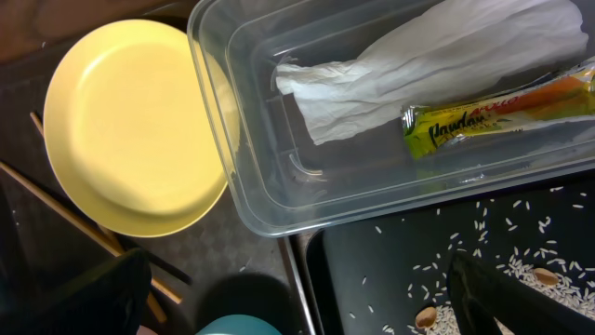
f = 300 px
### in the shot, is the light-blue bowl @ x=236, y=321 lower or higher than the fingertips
lower

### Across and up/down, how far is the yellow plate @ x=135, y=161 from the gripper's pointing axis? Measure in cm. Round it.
15 centimetres left, 4 centimetres down

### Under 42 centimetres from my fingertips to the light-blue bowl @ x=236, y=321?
yes

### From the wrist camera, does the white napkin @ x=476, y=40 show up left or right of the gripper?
right

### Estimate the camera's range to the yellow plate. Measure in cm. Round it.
about 28 centimetres

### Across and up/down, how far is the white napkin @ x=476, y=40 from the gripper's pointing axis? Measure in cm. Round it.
13 centimetres right, 6 centimetres up

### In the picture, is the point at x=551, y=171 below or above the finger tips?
above

